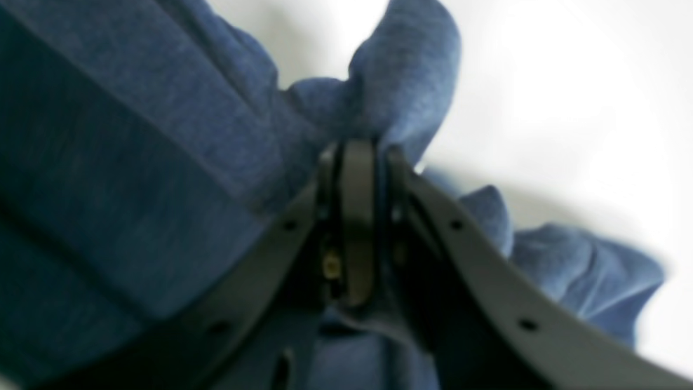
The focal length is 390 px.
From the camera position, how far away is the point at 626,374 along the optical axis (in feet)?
0.154

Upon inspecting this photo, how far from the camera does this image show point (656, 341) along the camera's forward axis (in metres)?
0.246

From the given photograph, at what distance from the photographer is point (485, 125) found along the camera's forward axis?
0.762ft

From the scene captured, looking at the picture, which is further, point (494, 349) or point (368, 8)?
point (368, 8)

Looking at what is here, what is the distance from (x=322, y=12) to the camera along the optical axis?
22.0 cm

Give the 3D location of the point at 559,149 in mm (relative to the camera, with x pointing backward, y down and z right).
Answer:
(-235, -29, 136)

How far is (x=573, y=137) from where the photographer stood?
0.771ft

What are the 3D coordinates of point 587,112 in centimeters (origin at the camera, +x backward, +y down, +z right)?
(-23.5, -5.3, 15.5)

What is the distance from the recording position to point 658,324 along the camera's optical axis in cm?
24.6

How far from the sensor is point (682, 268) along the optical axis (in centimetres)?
24.5

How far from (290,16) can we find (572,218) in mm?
213

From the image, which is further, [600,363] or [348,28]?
[348,28]

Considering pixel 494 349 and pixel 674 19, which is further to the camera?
pixel 674 19

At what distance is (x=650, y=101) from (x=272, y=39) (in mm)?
244

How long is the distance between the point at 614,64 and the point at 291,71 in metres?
0.207

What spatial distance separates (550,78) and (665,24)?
3.69 inches

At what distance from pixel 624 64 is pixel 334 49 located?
0.620ft

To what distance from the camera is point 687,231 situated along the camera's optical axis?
0.243 meters

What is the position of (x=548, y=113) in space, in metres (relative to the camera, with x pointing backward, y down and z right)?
(-0.234, -0.051, 0.128)

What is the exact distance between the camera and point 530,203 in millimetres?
235

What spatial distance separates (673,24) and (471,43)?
5.71 inches
